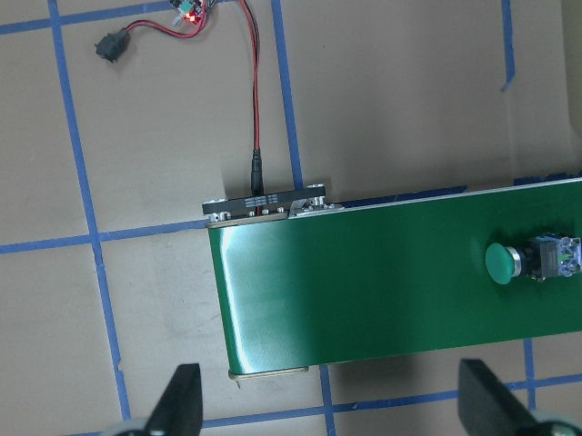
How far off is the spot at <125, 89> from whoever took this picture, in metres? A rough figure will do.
Estimated at 0.46 meters.

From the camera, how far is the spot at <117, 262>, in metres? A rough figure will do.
The depth is 0.48 meters.

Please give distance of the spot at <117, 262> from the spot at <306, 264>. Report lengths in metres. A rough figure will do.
About 0.23 meters, straight-line.

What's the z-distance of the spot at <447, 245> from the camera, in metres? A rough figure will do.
About 0.41 meters from the camera.

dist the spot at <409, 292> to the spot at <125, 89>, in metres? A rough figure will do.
0.37 meters

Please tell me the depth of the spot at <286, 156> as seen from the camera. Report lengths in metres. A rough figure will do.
It's about 0.47 meters away.

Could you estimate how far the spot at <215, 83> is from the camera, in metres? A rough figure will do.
0.46 meters, roughly.

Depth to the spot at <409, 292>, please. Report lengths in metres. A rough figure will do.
Somewhere near 0.41 meters.

